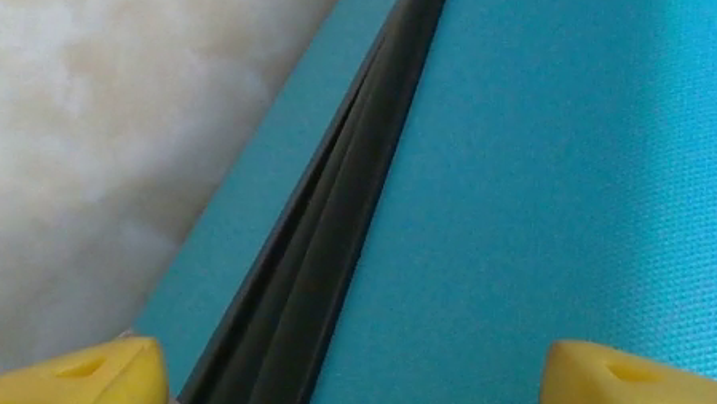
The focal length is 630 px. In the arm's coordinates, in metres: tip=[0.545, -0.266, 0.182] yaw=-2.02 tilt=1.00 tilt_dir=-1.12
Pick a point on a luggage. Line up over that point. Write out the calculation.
Luggage: pixel (564, 118)
Going straight down, the gripper lands at: (15, 339)
Gap right in the picture ≈ 0.053 m
Gap up in the picture ≈ 0.050 m
Picture right, in the arm's axes = (cos(yaw), sin(yaw)) = (cos(-2.02), sin(-2.02)) = (-0.434, -0.901)
Picture up, in the arm's axes = (-sin(yaw), cos(yaw)) = (0.901, -0.434)
Move = gap right · picture right + gap up · picture up = 0.053 · (-0.434, -0.901) + 0.050 · (0.901, -0.434) = (0.022, -0.069) m
Target = tip + move = (0.545, -0.266) + (0.022, -0.069) = (0.567, -0.335) m
Distance to move = √(0.022² + (-0.069)²) = 0.072 m
Lined up already (within 0.02 m)? 0.072 ≥ 0.02, so no
